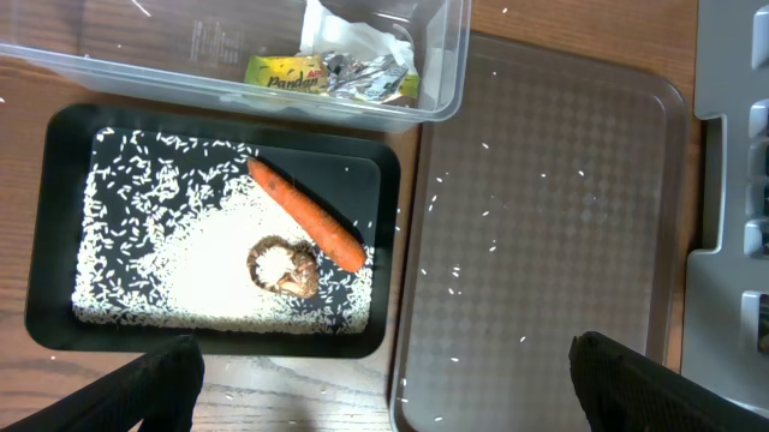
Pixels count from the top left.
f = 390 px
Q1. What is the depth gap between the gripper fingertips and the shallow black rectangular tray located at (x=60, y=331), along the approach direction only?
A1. Projected onto the approach axis, the distance from the fingertips to the shallow black rectangular tray located at (x=60, y=331) comes to 17.0 centimetres.

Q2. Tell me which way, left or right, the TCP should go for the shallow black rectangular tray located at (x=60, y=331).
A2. To grasp the shallow black rectangular tray located at (x=60, y=331), the jaws have to slide left.

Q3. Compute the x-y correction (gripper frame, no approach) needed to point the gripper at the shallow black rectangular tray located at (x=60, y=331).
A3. To center the shallow black rectangular tray located at (x=60, y=331) on the tool axis, the gripper moves 26.7 centimetres to the left and 15.2 centimetres down.

